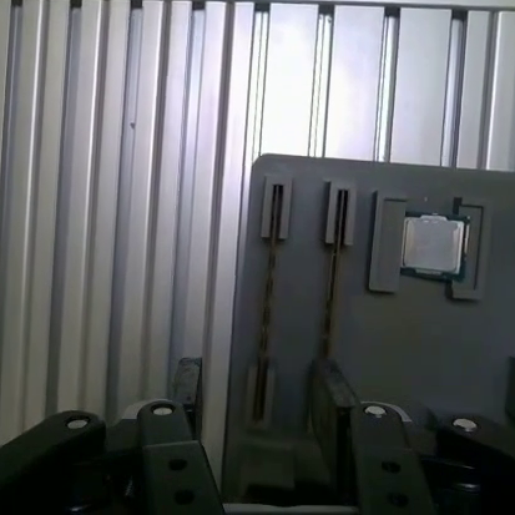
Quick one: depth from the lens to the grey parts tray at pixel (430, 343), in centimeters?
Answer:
Maybe 28.9 cm.
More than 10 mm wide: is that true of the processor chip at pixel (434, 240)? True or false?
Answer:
true
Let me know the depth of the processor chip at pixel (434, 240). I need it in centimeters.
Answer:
Roughly 27.9 cm.
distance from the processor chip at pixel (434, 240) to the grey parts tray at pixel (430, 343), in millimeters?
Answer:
It's about 62 mm.
